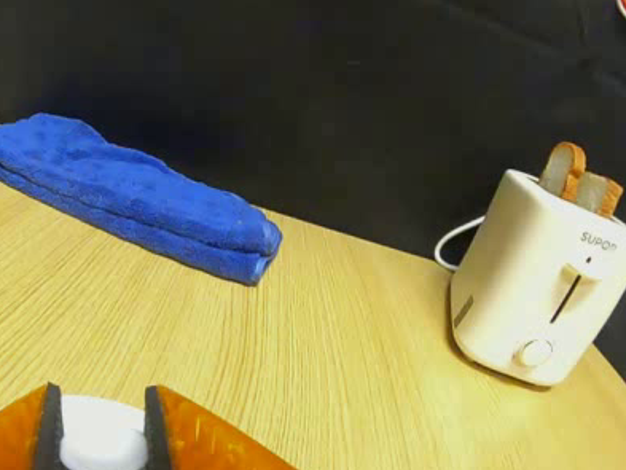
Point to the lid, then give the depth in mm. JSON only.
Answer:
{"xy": [102, 462], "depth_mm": 113}

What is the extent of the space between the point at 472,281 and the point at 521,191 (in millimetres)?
110

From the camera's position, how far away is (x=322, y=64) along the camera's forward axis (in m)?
0.54

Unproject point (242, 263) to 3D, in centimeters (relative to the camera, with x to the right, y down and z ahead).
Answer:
(-6.0, 2.8, 44.4)

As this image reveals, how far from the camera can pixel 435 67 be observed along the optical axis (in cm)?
53.2

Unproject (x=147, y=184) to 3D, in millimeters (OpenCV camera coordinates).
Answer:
(-169, -59, 501)

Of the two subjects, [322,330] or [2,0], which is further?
[2,0]

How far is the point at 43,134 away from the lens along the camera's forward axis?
0.51 metres

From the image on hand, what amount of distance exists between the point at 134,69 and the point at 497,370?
533mm

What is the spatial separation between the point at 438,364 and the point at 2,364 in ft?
1.12

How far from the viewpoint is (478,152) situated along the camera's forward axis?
1.905ft

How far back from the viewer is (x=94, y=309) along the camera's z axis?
32.1 centimetres

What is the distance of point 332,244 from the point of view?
614 millimetres

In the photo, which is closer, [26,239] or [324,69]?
[26,239]

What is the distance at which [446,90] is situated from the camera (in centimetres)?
54.5

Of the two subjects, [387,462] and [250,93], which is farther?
[250,93]

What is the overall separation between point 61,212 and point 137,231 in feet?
0.27

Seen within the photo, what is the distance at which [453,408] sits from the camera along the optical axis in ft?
1.20
